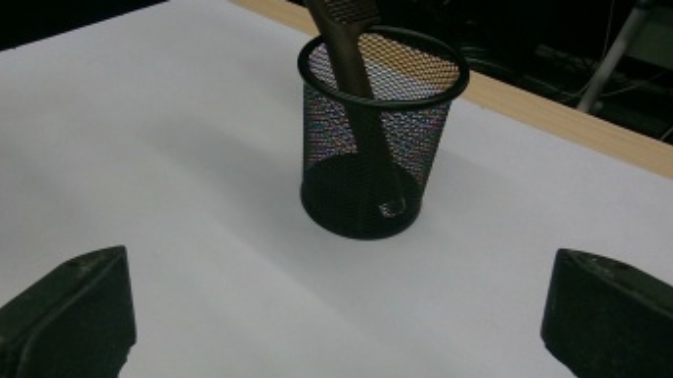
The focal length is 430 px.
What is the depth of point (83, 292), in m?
0.068
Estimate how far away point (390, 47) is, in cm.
25.5
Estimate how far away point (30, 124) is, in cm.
35.2
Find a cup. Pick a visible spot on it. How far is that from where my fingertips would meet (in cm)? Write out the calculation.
Where the fingertips would meet: pixel (332, 259), depth ≈ 11.2 cm
Cup: pixel (378, 138), depth ≈ 21.6 cm
Ahead = object depth − fingertip depth = 21.6 − 11.2 = 10.4 cm
Right of the fingertips ≈ 3.2 cm
Down from the fingertips ≈ -5.5 cm
Distance = √(ahead² + right² + down²) = √(10.4² + 3.2² + (-5.5)²) = 12.2 cm
